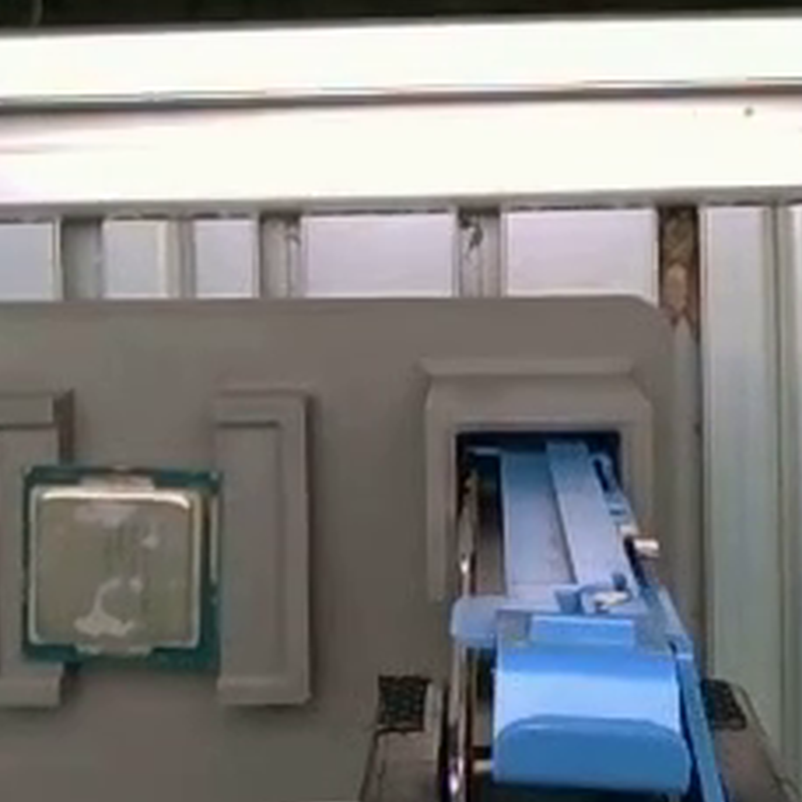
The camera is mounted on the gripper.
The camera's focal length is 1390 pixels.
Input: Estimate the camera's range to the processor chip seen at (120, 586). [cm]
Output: ~26.0 centimetres.
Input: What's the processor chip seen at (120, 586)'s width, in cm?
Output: ~3.5 centimetres.
